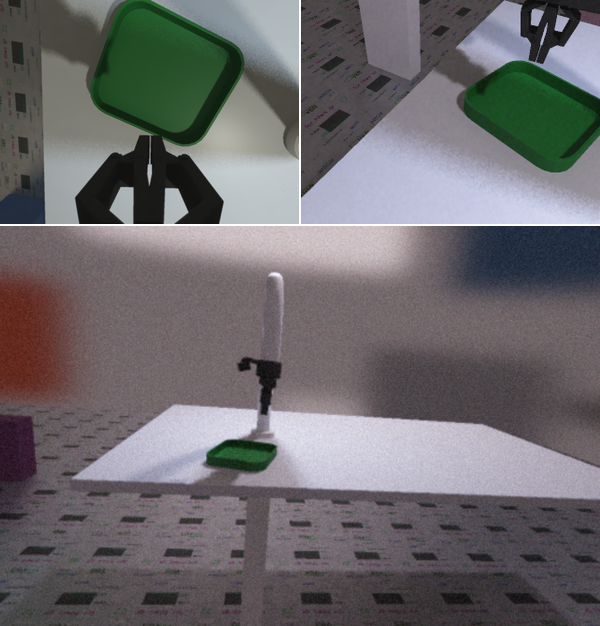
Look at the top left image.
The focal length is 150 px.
At what distance from the camera does the tray at [164, 72] appear?
Answer:
243 millimeters
Is the point at [228, 52] out past 400 millimeters from the camera?
Answer:
No
Does the gap between the lens and the point at [195, 4] exceed 500 millimeters?
Answer:
No
Find the real distance, not the image one, between the point at [195, 4] and the tray at [164, 72].
Answer:
107 millimeters
I'd like the distance from the camera to the point at [166, 99].
Answer:
253 millimeters
Distance of the point at [187, 152] from the lens?
Answer:
280 millimeters
Say the depth of the point at [104, 40].
Answer:
236 millimeters
Which is nearer to the camera, would you say: the point at [195, 15] or the point at [138, 133]?
Answer:
The point at [195, 15]
